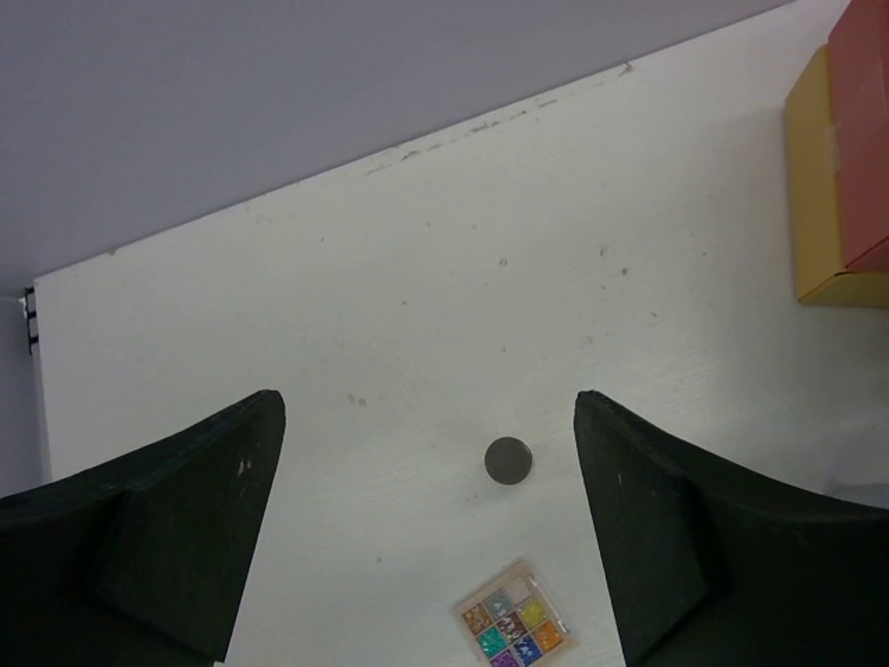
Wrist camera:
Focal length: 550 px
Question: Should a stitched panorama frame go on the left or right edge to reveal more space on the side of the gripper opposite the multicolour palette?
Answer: left

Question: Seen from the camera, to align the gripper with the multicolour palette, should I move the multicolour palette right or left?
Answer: left

